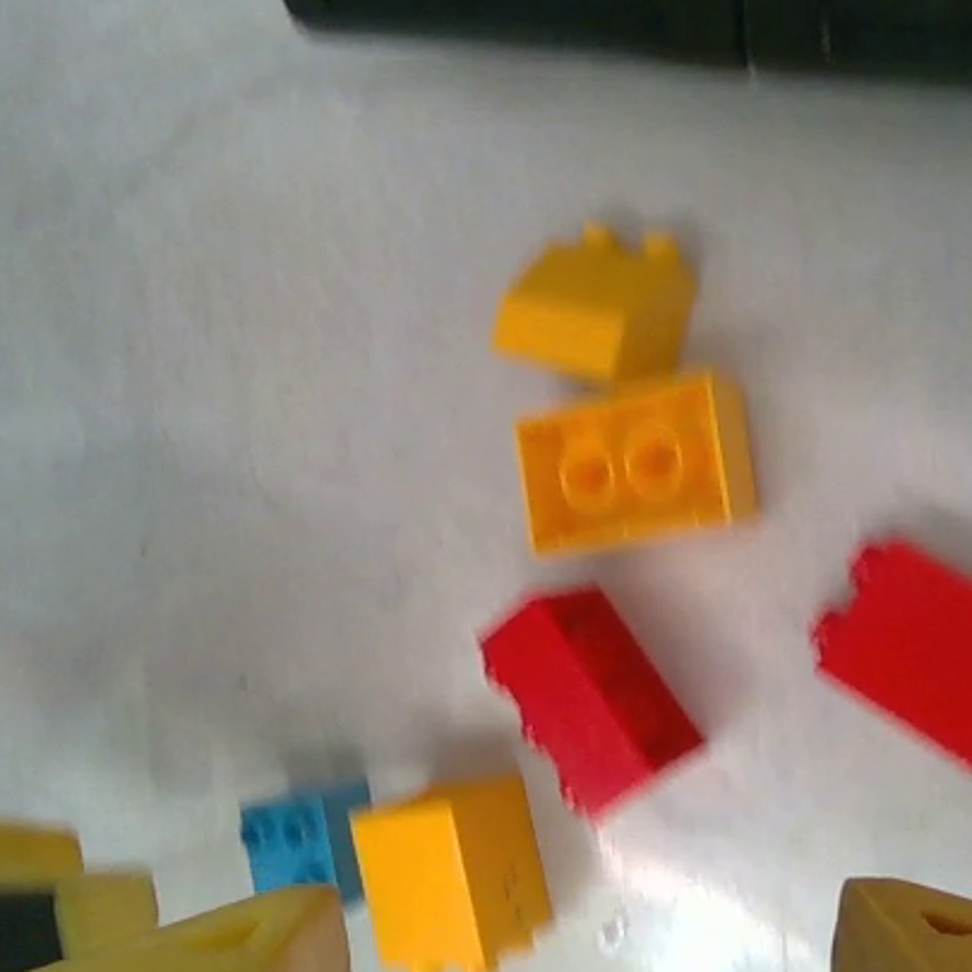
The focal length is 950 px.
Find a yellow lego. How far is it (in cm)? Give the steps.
Location: (457, 898)
Edge pixels: (367, 903), (540, 864)
Span in the image = √((540 − 367)² + (903 − 864)²) = 177 px
Physical span ≈ 4.3 cm
Depth = focal length × physical span ÷ span in the image = 950 × 4.3 ÷ 177 = 23.1 cm
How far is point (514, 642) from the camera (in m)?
0.207
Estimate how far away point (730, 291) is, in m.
0.213
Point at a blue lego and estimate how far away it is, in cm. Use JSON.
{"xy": [298, 838], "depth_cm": 25.8}
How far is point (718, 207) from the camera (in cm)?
21.3
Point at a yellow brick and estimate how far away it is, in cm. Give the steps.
Location: (649, 462)
Edge pixels: (524, 484), (748, 439)
Span in the image = √((748 − 524)² + (484 − 439)²) = 228 px
Physical span ≈ 5.0 cm
Depth = focal length × physical span ÷ span in the image = 950 × 5.0 ÷ 228 = 20.8 cm
